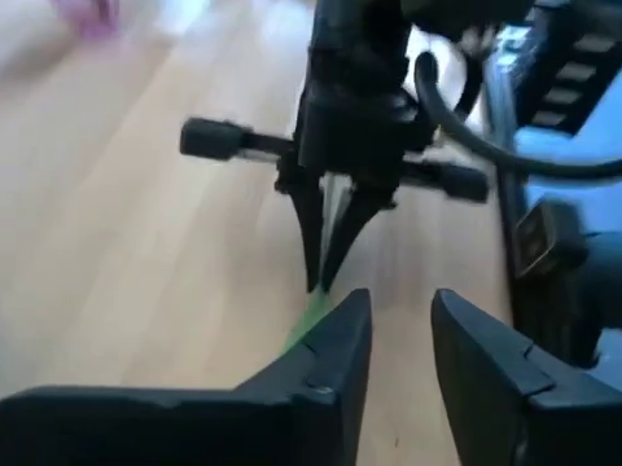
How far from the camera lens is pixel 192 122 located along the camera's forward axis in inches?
9.57

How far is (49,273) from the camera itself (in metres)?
0.291

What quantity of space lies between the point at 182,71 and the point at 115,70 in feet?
0.201

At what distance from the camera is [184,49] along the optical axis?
45.7 cm

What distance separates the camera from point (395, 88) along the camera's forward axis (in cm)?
22.3

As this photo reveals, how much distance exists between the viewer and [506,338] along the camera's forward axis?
0.236 feet

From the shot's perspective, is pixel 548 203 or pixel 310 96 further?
pixel 548 203

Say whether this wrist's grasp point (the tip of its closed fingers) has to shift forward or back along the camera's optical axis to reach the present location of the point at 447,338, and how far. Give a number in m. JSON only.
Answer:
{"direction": "back", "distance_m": 0.033}

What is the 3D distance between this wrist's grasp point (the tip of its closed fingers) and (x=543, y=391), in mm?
54

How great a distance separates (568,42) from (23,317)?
2.298 feet

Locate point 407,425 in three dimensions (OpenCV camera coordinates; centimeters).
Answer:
(5.7, 11.4, 24.3)

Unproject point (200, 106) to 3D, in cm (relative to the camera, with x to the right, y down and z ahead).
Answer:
(-10.2, -11.8, 40.3)

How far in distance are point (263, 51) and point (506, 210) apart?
309 mm

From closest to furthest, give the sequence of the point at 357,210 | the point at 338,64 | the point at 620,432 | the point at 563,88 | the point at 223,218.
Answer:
the point at 620,432 → the point at 338,64 → the point at 357,210 → the point at 223,218 → the point at 563,88

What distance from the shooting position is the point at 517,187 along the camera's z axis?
1.161 feet

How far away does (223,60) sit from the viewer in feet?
1.481

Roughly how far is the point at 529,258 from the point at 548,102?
484mm

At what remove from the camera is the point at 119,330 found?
270mm

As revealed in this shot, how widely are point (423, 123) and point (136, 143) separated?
259 mm

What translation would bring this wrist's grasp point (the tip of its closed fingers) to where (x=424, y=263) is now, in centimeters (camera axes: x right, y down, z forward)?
(6.6, 0.3, 20.4)

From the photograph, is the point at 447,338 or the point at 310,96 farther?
the point at 310,96

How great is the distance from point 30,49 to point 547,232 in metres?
0.498

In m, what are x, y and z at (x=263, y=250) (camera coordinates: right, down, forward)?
(-0.034, 0.013, 0.311)

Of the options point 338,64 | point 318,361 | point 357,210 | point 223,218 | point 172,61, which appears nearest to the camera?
point 318,361

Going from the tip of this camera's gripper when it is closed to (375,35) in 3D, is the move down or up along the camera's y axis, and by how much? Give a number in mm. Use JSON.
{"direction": "up", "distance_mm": 124}

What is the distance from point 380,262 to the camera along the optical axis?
31.1 centimetres

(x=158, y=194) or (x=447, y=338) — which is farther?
(x=158, y=194)
